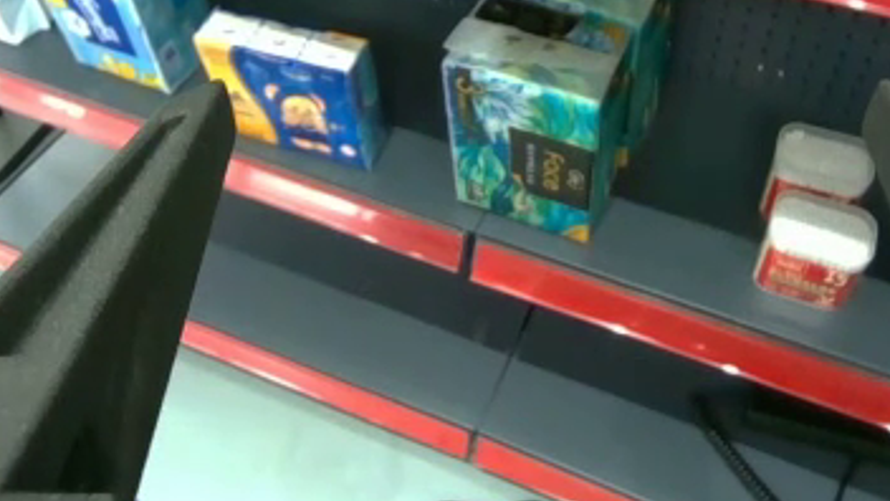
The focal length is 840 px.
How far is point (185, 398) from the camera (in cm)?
112.8
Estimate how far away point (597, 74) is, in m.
0.619
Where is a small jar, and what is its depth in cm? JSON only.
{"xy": [815, 254], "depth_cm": 65.8}
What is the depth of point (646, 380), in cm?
101.6
